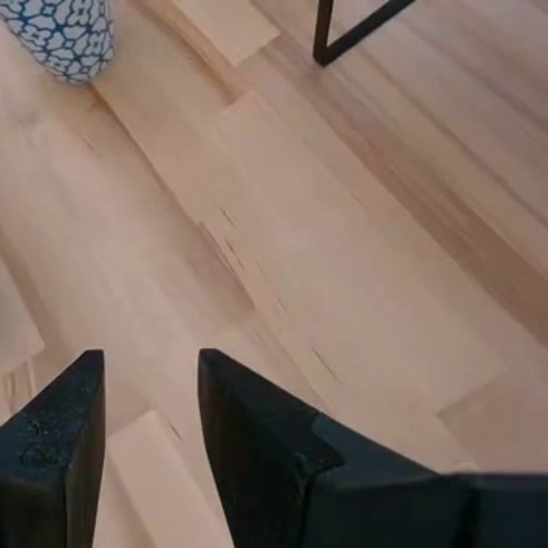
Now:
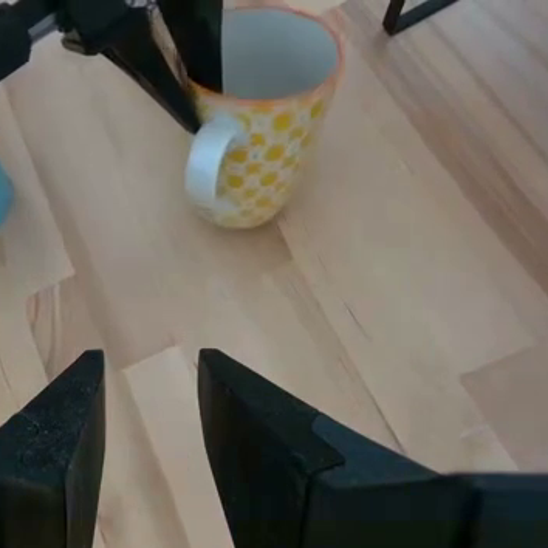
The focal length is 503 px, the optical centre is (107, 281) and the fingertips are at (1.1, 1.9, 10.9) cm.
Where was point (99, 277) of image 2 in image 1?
[70, 348]
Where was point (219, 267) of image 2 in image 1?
[183, 325]
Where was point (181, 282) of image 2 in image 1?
[149, 345]
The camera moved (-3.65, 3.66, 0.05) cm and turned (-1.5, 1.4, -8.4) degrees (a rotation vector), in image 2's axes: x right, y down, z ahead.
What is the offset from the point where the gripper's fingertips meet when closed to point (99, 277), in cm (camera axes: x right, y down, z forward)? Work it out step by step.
Match in image 1: (70, 348)
Lens distortion: small
Without the rotation = (70, 348) rotated by (1.5, -1.4, 8.4) degrees = (49, 328)
Parallax in y = 328 - 277 = 51 px
Pixels from centre = 328 - 281 = 47 px
Depth = (focal length * move down - pixels from centre * move ahead) / parallax = (503 * 3.66 - 47 * 0.05) / 51 = (1840.98 - 2.35) / 51 = 1838.63 / 51 = 36.1 cm
Right of the camera = (x - centre x) * depth / focal length = (99 - 107) * 36.1 / 503 = -0.6 cm
Down from the camera = (y - centre y) * depth / focal length = (277 - 281) * 36.1 / 503 = -0.3 cm
From the fingertips = (right, down, depth) - fingertips = (-0.6, -0.3, 36.1) - (1.1, 1.9, 10.9) = (-1.7, -2.2, 25.2) cm
If I closed now, would that point be between the fingertips? no
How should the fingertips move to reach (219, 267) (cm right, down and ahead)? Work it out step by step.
Match in image 1: (183, 325)
Lens distortion: small
Without the rotation = (183, 325) rotated by (1.5, -1.4, 8.4) degrees = (164, 321)
Parallax in x = 164 - 219 = -55 px
Pixels from centre = 164 - 107 = 57 px
Depth = (focal length * move right - pixels from centre * move ahead) / parallax = (503 * (-3.65) - 57 * 0.05) / (-55) = (-1835.95 - 2.85) / (-55) = -1838.8 / (-55) = 33.4 cm
Right of the camera = (x - centre x) * depth / focal length = (219 - 107) * 33.4 / 503 = 7.4 cm
Down from the camera = (y - centre y) * depth / focal length = (267 - 281) * 33.4 / 503 = -0.9 cm
From the fingertips = (right, down, depth) - fingertips = (7.4, -0.9, 33.4) - (1.1, 1.9, 10.9) = (6.3, -2.8, 22.5) cm
If I closed now, would that point be between the fingertips? no
